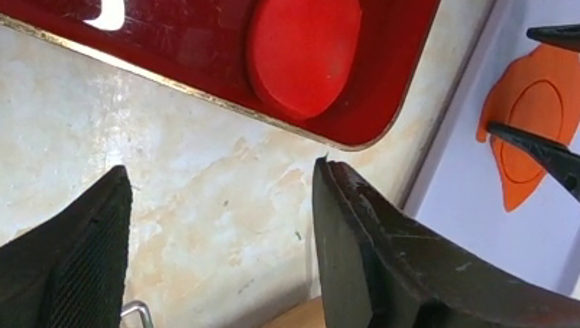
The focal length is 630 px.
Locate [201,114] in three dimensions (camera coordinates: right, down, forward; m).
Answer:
(-0.036, -0.020, 0.248)

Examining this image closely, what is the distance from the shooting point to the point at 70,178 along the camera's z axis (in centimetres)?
21.8

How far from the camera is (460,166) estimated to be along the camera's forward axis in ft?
1.225

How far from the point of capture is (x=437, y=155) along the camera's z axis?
34.4 cm

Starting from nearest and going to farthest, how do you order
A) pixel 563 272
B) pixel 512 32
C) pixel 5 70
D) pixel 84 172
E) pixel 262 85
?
pixel 5 70 < pixel 84 172 < pixel 262 85 < pixel 512 32 < pixel 563 272

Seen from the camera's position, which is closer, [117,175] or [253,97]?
[117,175]

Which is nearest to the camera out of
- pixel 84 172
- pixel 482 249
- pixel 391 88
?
pixel 84 172

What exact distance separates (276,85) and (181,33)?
0.047 metres

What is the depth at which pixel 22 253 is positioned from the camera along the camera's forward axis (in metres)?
0.091

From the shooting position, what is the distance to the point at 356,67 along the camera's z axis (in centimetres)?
28.8

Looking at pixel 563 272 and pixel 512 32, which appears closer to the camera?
pixel 512 32

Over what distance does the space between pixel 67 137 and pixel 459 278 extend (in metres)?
0.160

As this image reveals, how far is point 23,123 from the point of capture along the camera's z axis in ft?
0.660

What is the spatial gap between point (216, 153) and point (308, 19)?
68 mm

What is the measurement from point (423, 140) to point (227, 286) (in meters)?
0.136

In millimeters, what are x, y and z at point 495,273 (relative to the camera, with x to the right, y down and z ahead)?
(28, 15, 92)

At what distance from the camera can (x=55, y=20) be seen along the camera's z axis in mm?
191

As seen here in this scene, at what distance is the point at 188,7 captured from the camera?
227mm

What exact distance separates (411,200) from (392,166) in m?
0.023

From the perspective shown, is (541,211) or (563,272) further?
(563,272)

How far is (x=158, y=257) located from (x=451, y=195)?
19.1 centimetres

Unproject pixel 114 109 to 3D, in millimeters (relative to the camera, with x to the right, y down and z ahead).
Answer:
(-64, -20, 222)

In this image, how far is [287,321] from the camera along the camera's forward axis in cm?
29.3
